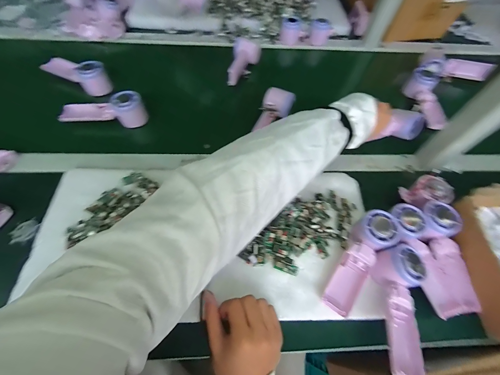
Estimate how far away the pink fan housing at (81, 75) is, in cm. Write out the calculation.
Endpoints: (51, 59), (112, 91)
Physical size ≈ 16.3 cm
Size in the image = √((112 − 51)² + (91 − 59)²) = 69 px
Focal length ≈ 230 px
Distance = focal length × physical size / size in the image = 230 × 16.3 / 69 = 54.3 cm
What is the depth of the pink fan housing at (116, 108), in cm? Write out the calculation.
Endpoints: (58, 116), (149, 116)
Physical size ≈ 19.1 cm
Size in the image = 149 − 58 = 91 px
Distance = focal length × physical size / size in the image = 230 × 19.1 / 91 = 48.3 cm
